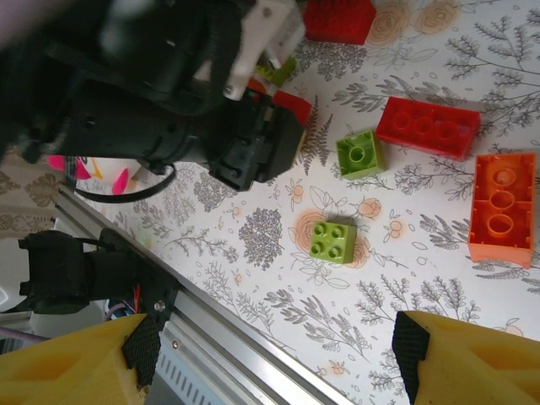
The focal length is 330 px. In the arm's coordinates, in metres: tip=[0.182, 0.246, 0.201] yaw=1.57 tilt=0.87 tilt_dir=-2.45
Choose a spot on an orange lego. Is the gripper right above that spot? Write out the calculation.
Orange lego: pixel (504, 207)
Spot straight below the gripper: (429, 286)
Gap right in the picture ~ 0.053 m
Gap up in the picture ~ 0.050 m
Picture right, in the arm's axes = (cos(yaw), sin(yaw)) = (cos(1.57), sin(1.57)) = (0.001, 1.000)
Picture up, in the arm's axes = (-sin(yaw), cos(yaw)) = (-1.000, 0.001)
Move = gap right * picture right + gap up * picture up = 0.053 * (0.001, 1.000) + 0.050 * (-1.000, 0.001) = (-0.050, 0.053) m
Goal = tip + move = (0.182, 0.246) + (-0.050, 0.053) = (0.132, 0.299) m
Distance to move = sqrt((-0.050)**2 + 0.053**2) = 0.073 m
Lined up (within 0.02 m)? 0.073 >= 0.02, so no
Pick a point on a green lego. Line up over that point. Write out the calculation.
Green lego: pixel (333, 240)
Spot straight below the gripper: (429, 286)
Gap right in the picture ~ -0.065 m
Gap up in the picture ~ 0.037 m
Picture right, in the arm's axes = (cos(yaw), sin(yaw)) = (cos(1.57), sin(1.57)) = (0.001, 1.000)
Picture up, in the arm's axes = (-sin(yaw), cos(yaw)) = (-1.000, 0.001)
Move = gap right * picture right + gap up * picture up = -0.065 * (0.001, 1.000) + 0.037 * (-1.000, 0.001) = (-0.037, -0.065) m
Goal = tip + move = (0.182, 0.246) + (-0.037, -0.065) = (0.145, 0.181) m
Distance to move = sqrt((-0.037)**2 + (-0.065)**2) = 0.075 m
Lined up already (within 0.02 m)? 0.075 >= 0.02, so no
